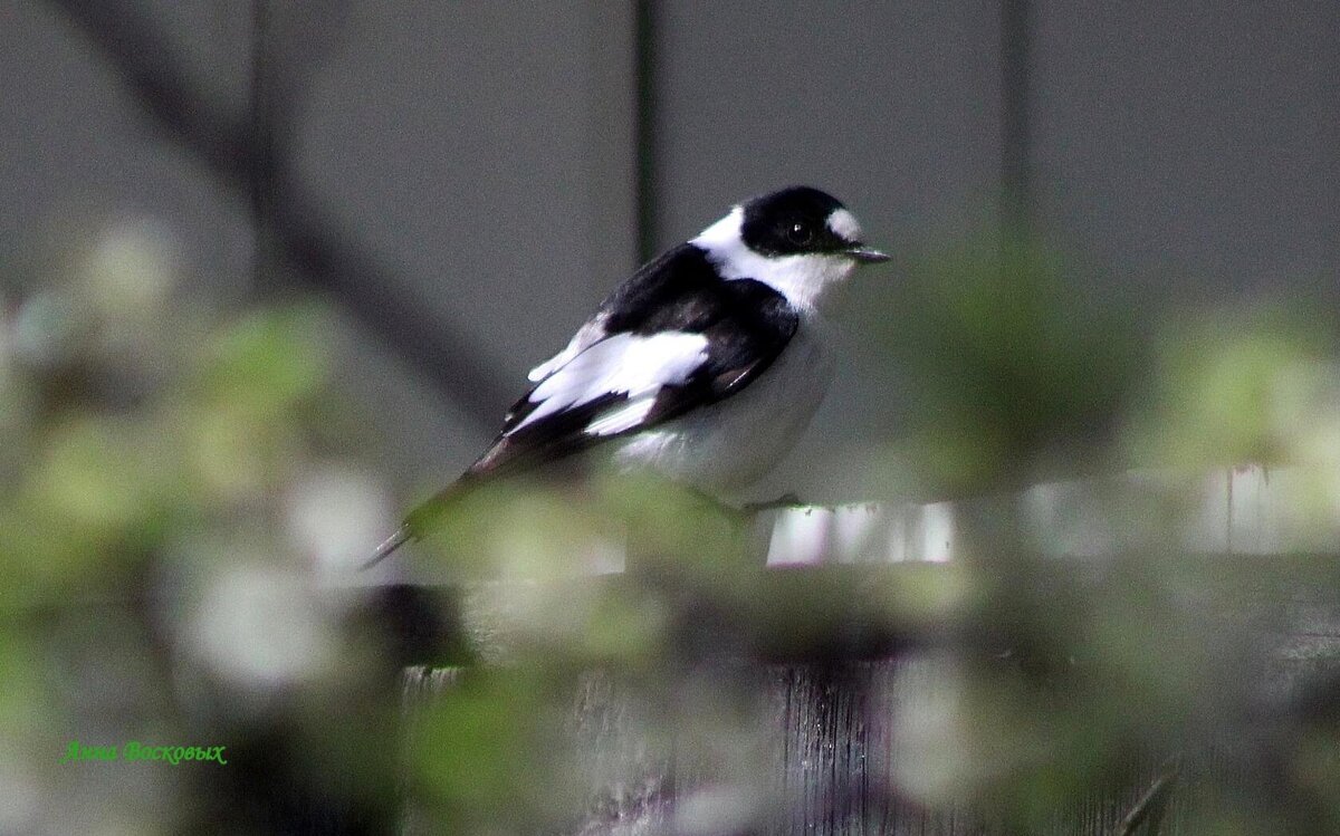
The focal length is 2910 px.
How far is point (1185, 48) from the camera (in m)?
0.635
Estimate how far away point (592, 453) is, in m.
0.598
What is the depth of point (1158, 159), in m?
0.637
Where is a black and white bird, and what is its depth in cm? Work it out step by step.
Position in the image: (691, 355)
Edge pixels: (366, 564), (860, 239)
Span in pixels = √((860 - 366)² + (564 - 239)²) = 591 px
True span ≈ 12.3 cm
Depth = focal length · true span / span in pixels = 2910 · 12.3 / 591 = 60.6 cm
